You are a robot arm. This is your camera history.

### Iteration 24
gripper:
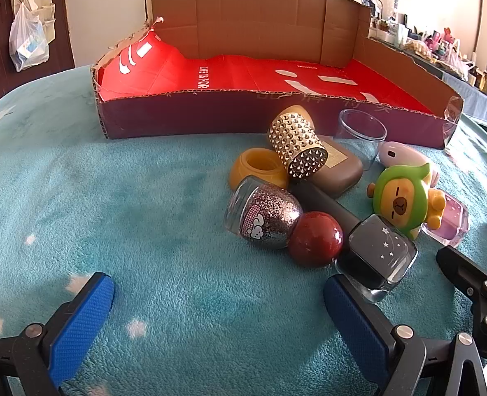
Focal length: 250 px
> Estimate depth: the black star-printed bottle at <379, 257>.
0.102 m
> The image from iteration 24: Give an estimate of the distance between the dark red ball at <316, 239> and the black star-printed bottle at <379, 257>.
0.032 m

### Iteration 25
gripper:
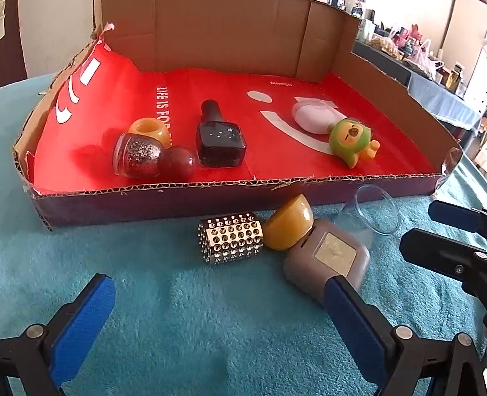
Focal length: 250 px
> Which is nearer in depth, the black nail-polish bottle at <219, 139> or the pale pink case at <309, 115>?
the black nail-polish bottle
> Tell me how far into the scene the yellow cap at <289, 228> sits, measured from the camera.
0.135 m
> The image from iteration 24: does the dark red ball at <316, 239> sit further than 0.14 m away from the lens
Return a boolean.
false
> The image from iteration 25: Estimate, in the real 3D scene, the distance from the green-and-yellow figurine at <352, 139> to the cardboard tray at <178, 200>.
0.164 m
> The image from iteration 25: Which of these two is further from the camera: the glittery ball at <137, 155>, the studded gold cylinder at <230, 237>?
the glittery ball
